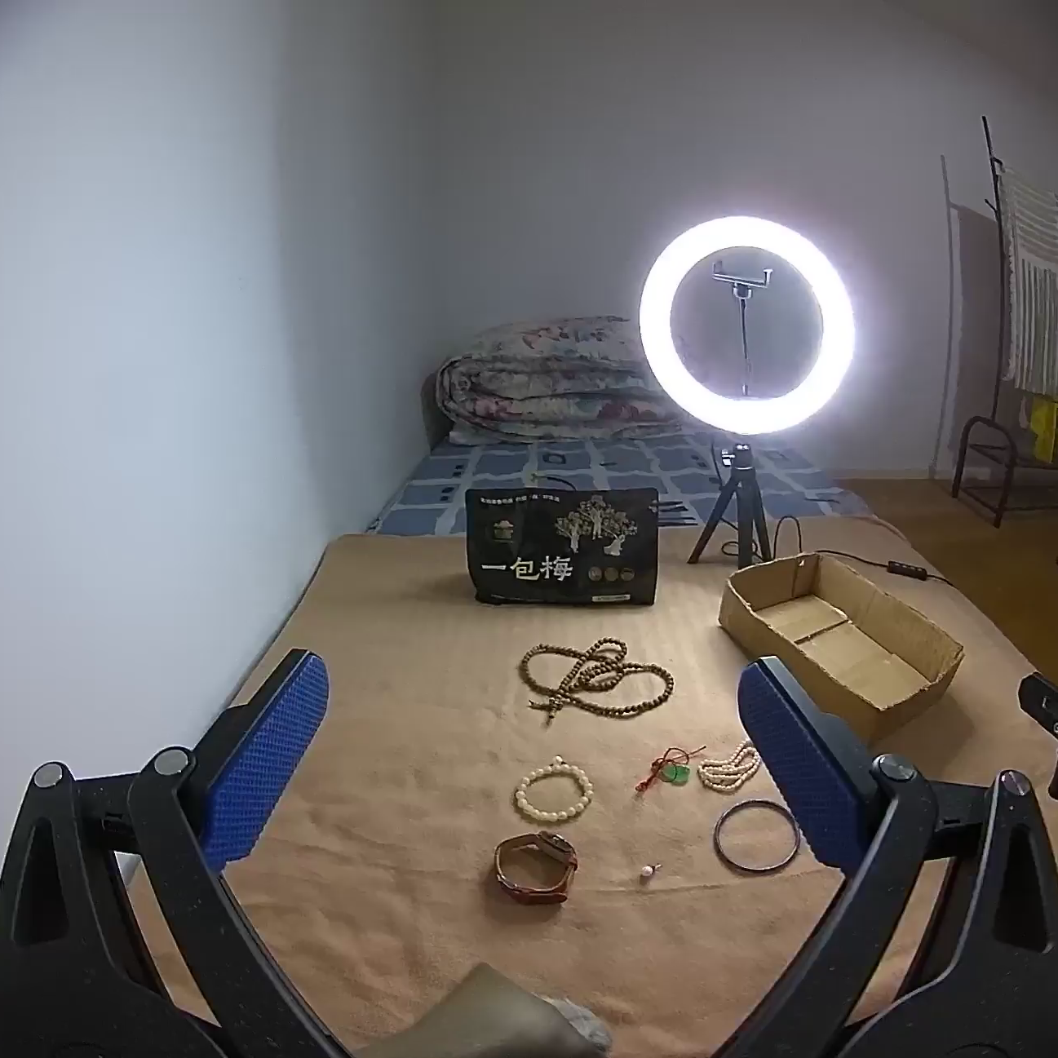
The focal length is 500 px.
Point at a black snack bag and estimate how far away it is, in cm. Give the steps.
Pixel: (537, 542)
Opposite edges: (467, 544), (657, 546)
Apparent span = √((657 − 467)² + (546 − 544)²) = 190 px
Real span ≈ 23.5 cm
Depth = focal length × real span / apparent span = 500 × 23.5 / 190 = 61.8 cm
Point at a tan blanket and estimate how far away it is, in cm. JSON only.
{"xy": [365, 889], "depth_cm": 28.2}
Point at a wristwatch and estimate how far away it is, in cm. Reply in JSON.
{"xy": [546, 844], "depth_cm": 31.2}
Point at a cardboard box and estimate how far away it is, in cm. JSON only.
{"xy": [863, 653], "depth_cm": 46.8}
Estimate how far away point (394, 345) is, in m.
1.10
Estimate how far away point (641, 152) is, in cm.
139.4
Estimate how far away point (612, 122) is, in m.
1.35
